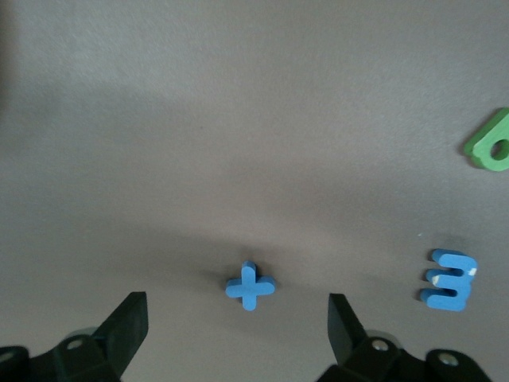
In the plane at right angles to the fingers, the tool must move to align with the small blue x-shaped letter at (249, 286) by 0.006 m to the right and 0.004 m up.
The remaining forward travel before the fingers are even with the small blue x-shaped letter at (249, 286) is 0.024 m.
